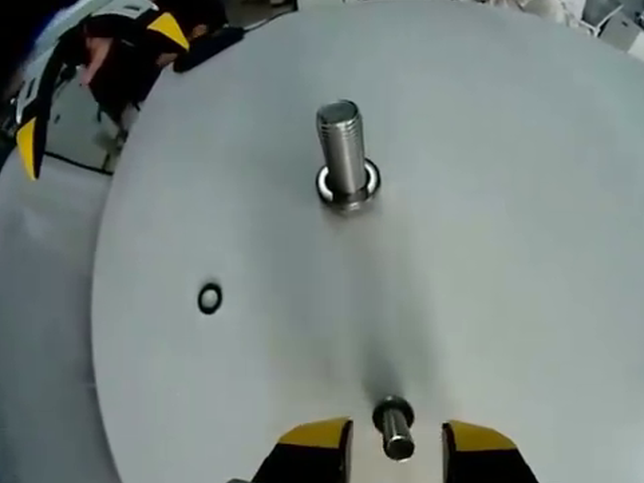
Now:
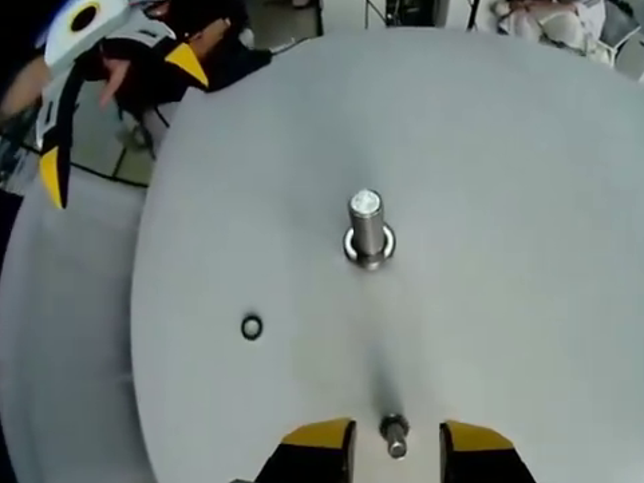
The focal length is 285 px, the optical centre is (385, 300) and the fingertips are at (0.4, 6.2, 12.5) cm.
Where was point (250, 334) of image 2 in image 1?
[208, 307]
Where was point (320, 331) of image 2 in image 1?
[292, 296]
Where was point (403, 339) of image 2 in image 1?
[397, 300]
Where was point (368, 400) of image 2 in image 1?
[358, 383]
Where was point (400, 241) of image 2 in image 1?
[387, 188]
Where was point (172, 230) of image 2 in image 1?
[136, 203]
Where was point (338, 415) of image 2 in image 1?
[331, 412]
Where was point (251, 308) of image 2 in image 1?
[210, 275]
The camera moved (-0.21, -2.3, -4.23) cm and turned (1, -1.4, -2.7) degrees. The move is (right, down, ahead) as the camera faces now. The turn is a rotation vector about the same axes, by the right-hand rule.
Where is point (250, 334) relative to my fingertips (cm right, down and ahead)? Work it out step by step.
Same point in image 1: (208, 307)
Lens distortion: too large to triangulate
Depth ≈ 19.2 cm
Right of the camera ≈ -10.0 cm
Down from the camera ≈ 2.6 cm
From the fingertips = (right, down, depth) - fingertips = (-10.0, 2.6, 19.2) - (0.4, 6.2, 12.5) = (-10.4, -3.6, 6.7) cm
Would the fingertips close on that exact spot? no
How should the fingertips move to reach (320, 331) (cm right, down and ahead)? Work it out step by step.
Same point in image 1: (292, 296)
Lens distortion: small
Corrected for the turn = (292, 296) rotated by (-1, 1.4, 2.7) degrees = (300, 297)
Disparity in y = 297 - 331 = -34 px
Pixels from centre = 297 - 300 = -3 px
Depth = (focal length · move down - pixels from centre · move ahead) / disparity = (285 · (-2.3) - (-3) · (-4.23)) / (-34) = (-655.5 - 12.69) / (-34) = -668.19 / (-34) = 19.7 cm
Right of the camera = (x - centre x) · depth / focal length = (320 - 385) · 19.7 / 285 = -4.5 cm
Down from the camera = (y - centre y) · depth / focal length = (331 - 300) · 19.7 / 285 = 2.1 cm
From the fingertips = (right, down, depth) - fingertips = (-4.5, 2.1, 19.7) - (0.4, 6.2, 12.5) = (-4.9, -4.1, 7.2) cm
Would the fingertips close on that exact spot? no
